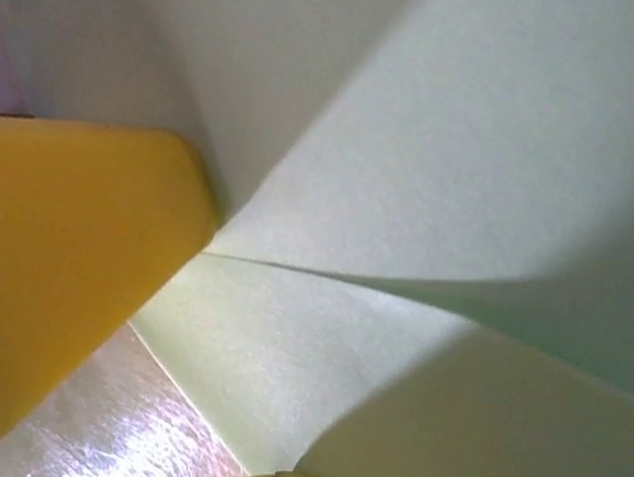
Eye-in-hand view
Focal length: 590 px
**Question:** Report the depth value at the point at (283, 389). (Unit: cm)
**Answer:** Approximately 8.5 centimetres.

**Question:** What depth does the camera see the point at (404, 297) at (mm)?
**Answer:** Its depth is about 68 millimetres.

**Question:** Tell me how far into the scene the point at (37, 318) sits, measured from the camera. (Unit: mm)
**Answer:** It's 58 millimetres away.

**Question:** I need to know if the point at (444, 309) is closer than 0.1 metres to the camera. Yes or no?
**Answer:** Yes

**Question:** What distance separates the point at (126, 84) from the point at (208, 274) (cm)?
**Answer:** I'd say 3.0 centimetres.

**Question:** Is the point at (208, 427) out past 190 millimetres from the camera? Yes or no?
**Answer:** No

